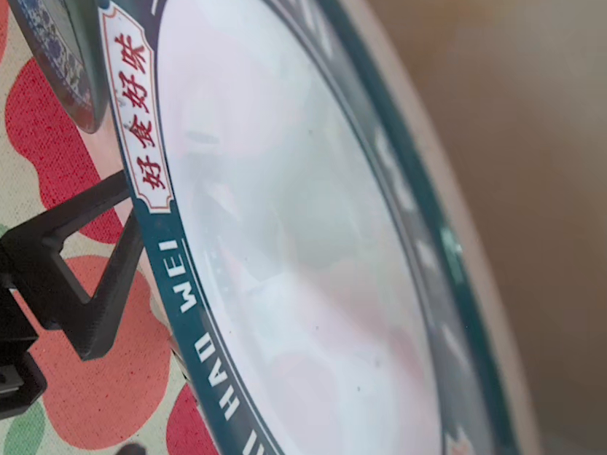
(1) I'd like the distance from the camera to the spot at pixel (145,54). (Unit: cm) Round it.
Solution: Estimated at 13 centimetres.
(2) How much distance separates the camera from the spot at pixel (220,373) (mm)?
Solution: The depth is 177 millimetres.
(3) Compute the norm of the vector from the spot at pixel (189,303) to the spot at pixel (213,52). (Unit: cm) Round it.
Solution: Roughly 10 centimetres.
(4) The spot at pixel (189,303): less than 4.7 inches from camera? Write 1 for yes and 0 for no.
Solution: 0
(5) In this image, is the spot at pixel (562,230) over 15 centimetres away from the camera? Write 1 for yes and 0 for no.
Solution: 0
